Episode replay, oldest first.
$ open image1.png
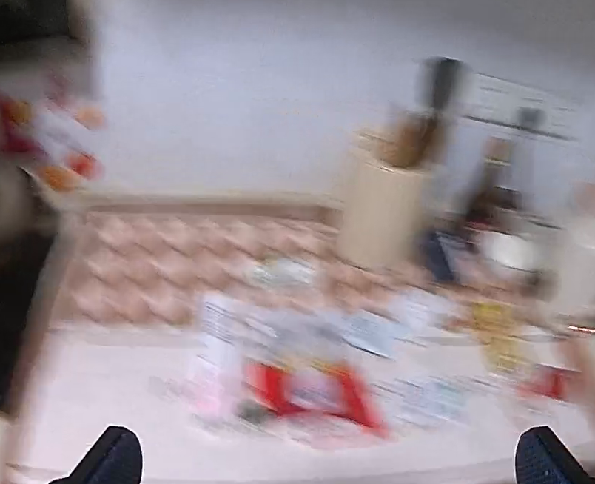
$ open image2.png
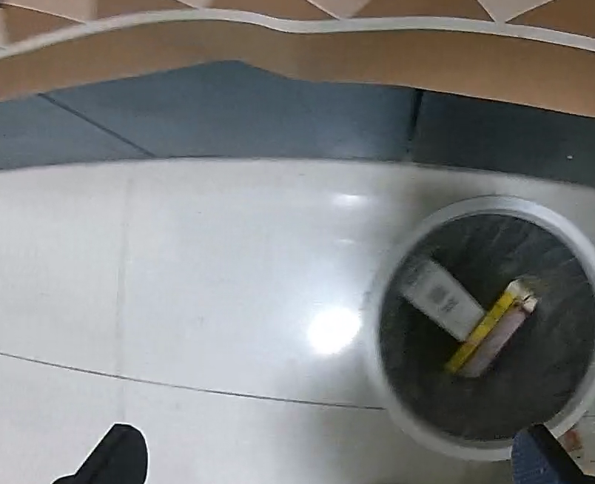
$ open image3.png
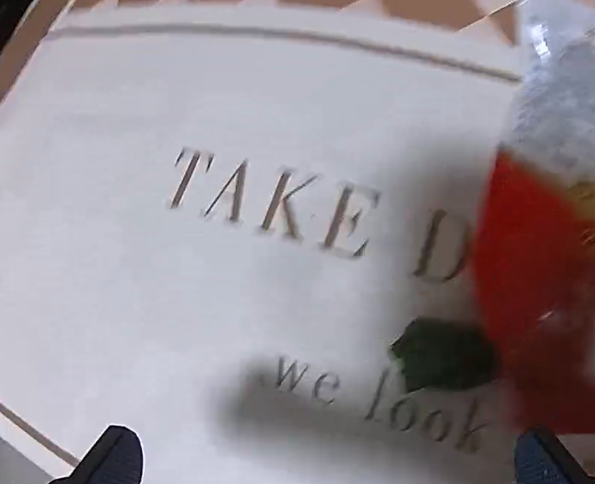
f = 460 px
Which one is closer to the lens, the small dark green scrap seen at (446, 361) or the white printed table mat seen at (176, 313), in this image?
small dark green scrap
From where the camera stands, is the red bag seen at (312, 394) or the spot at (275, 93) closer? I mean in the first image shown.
red bag seen at (312, 394)
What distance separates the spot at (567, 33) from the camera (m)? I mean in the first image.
0.683
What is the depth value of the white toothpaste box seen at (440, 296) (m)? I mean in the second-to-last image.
0.455
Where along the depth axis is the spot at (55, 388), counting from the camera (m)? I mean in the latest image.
0.177
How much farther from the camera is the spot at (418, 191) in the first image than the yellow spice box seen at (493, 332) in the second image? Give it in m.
0.257
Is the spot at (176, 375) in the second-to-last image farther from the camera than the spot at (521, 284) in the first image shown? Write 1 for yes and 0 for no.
0
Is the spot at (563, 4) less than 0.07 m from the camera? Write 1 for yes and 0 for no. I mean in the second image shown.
0
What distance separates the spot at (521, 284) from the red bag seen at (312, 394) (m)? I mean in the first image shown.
0.466
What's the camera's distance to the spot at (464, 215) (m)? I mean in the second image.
0.400
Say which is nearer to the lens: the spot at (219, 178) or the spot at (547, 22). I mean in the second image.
spot at (547, 22)
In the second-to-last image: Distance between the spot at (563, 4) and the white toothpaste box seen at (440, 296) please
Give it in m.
0.357
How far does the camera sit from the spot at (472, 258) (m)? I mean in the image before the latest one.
0.480
